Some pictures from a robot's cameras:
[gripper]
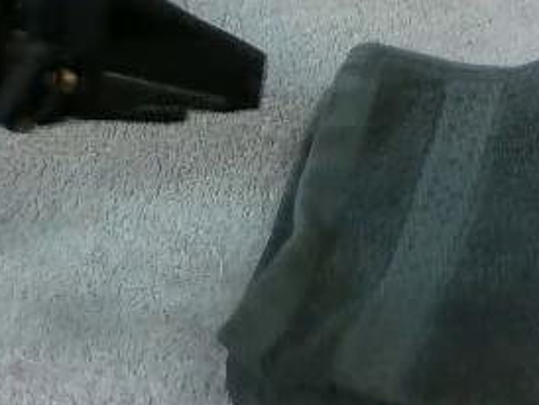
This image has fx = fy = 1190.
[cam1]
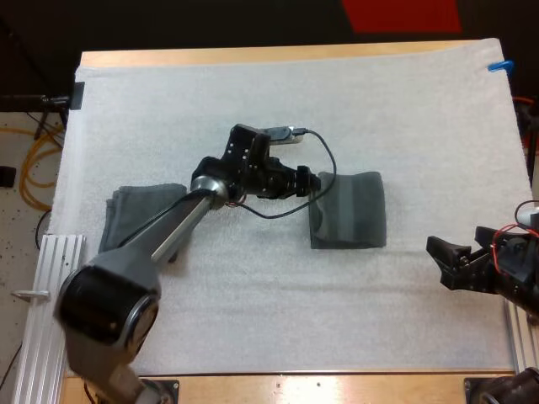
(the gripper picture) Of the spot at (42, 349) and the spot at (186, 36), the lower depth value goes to the spot at (186, 36).
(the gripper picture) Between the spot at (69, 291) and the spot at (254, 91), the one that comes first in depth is the spot at (254, 91).
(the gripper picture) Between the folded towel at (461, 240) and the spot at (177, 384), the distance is 0.126 m.
